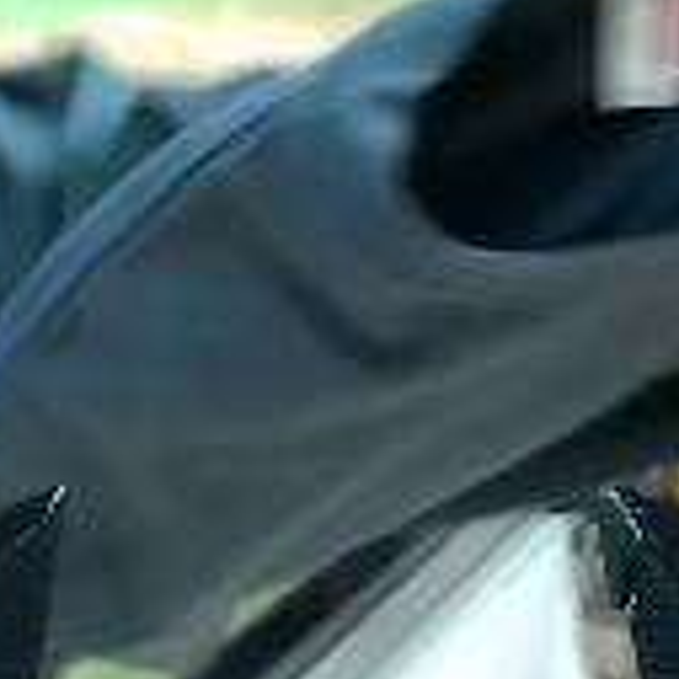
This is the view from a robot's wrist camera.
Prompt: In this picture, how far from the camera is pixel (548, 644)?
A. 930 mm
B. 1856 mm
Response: A.

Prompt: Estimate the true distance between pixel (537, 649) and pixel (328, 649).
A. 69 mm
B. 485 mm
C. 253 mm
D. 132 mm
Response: C.

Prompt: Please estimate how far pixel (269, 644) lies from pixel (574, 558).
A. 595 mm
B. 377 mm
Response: B.

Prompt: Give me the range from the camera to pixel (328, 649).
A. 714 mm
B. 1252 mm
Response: A.

